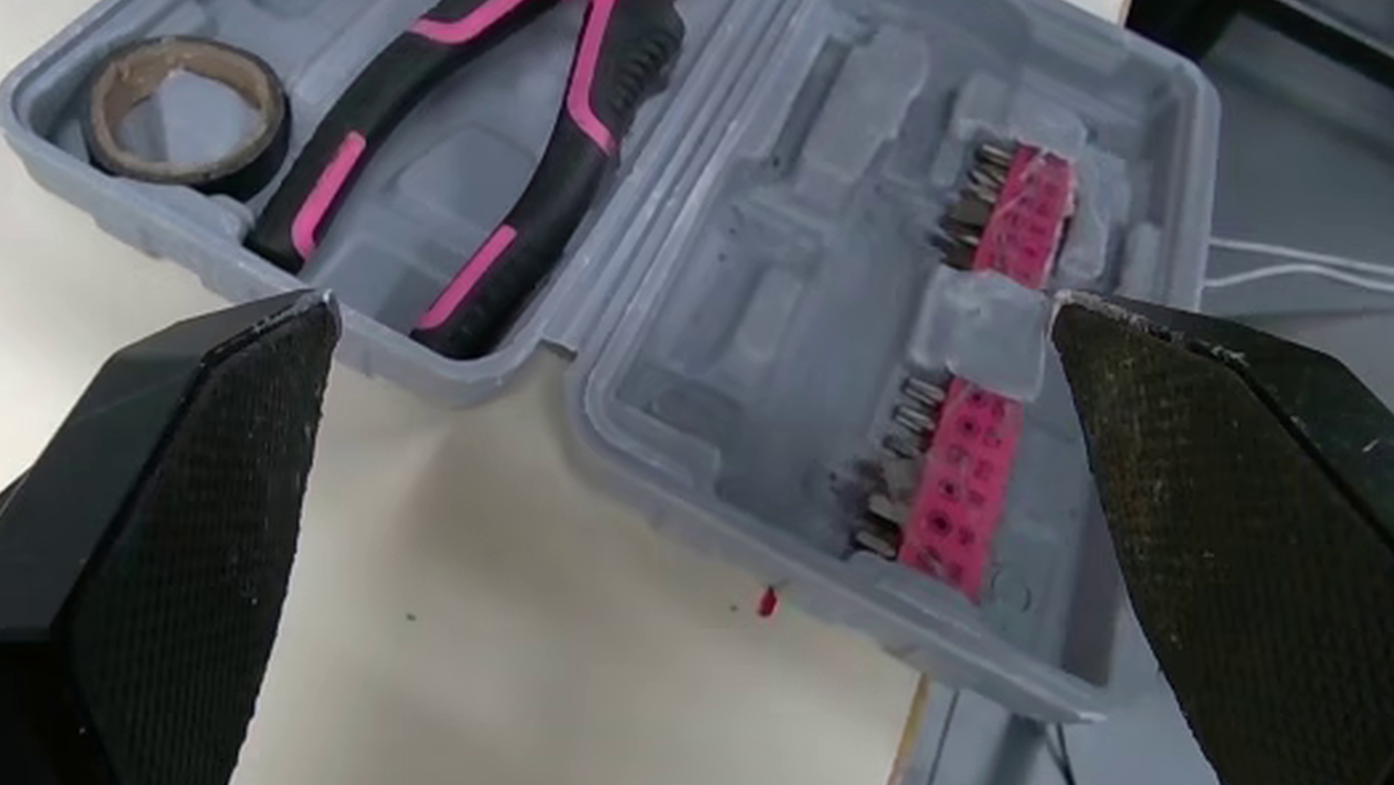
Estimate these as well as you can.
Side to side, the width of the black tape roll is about 4.3cm.
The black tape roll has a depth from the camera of 23.0cm.
